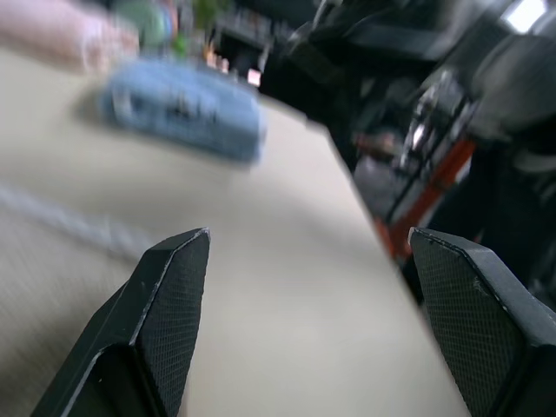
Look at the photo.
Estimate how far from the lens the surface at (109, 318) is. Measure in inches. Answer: 2.4 inches.
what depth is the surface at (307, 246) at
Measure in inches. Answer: 10.3 inches.
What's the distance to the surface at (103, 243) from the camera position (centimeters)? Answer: 17.8 centimeters.
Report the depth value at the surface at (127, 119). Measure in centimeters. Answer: 28.8 centimeters.
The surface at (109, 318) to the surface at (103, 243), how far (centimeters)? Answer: 13.2 centimeters.
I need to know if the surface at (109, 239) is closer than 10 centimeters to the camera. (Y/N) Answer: N.
